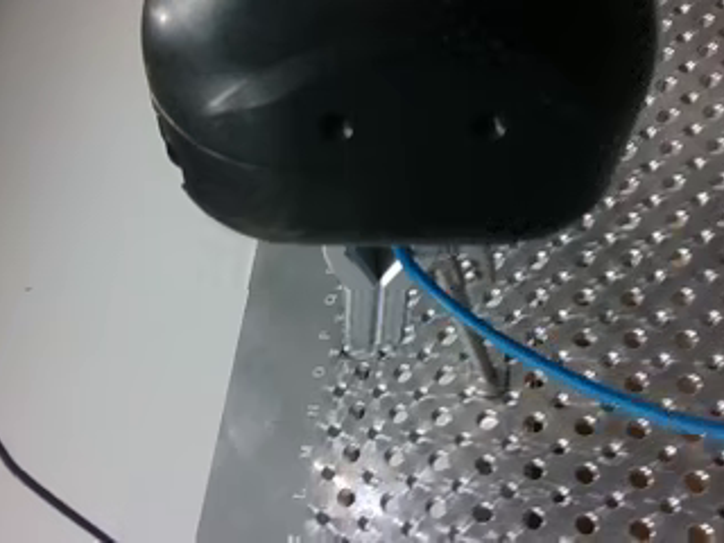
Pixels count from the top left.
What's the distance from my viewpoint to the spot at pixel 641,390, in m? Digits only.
0.296

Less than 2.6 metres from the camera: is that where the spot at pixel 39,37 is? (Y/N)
Y

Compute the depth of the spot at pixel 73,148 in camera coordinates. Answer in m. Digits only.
1.560

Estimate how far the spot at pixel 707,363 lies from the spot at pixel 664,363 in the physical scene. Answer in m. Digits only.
0.016

